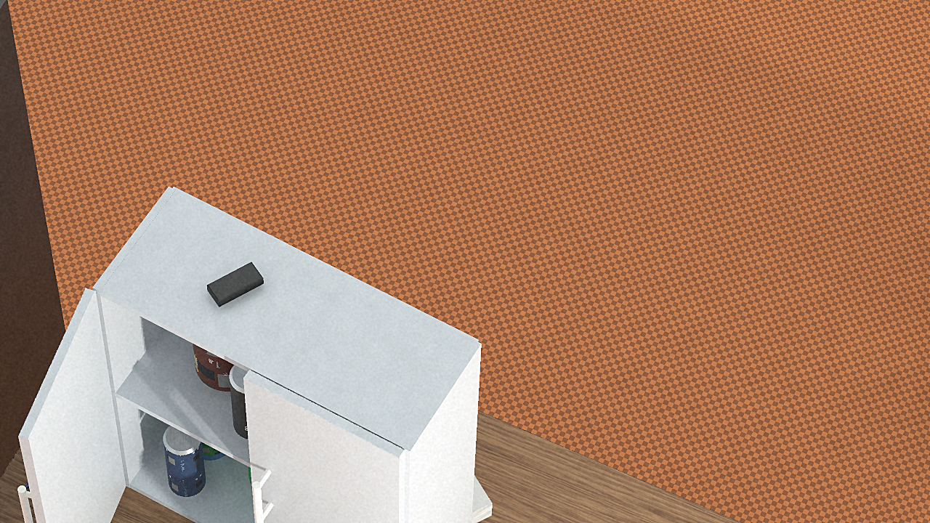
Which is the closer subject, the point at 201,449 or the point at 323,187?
the point at 201,449

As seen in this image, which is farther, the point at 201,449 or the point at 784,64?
the point at 784,64

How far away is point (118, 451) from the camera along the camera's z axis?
419.7 cm

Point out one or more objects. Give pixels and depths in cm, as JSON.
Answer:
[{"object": "can", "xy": [184, 463], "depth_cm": 419.2}]

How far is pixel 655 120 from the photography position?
567.2 centimetres

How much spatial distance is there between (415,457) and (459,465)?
24.5cm

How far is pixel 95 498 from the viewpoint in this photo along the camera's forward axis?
4145 mm

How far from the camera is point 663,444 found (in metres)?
5.31

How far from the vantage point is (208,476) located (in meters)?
4.30

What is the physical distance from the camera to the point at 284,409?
3791mm

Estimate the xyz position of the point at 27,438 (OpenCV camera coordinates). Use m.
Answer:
(-0.541, 0.219, 3.730)

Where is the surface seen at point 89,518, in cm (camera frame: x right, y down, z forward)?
(-51.6, 35.3, 413.9)

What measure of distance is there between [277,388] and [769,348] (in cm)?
181.6

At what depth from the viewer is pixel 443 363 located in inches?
149.60

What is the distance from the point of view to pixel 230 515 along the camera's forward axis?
14.007 ft

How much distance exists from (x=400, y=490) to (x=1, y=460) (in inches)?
45.95

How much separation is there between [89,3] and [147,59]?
174 mm

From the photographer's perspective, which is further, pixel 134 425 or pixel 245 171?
pixel 245 171
